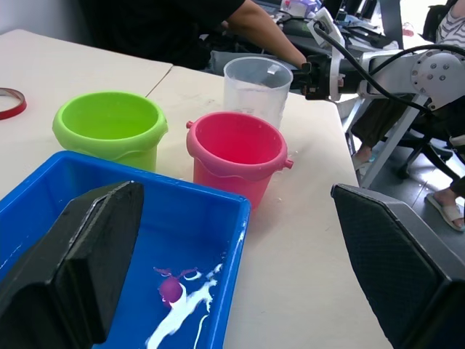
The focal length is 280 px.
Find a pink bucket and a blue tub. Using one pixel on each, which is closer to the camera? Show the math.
Pink bucket: at (236, 149), depth ≈ 38.2 cm
Blue tub: at (192, 225), depth ≈ 27.7 cm
Compare the depths: 27.7 < 38.2
Answer: blue tub
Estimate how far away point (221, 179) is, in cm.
31.0
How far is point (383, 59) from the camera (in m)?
0.359
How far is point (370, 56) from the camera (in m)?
0.370
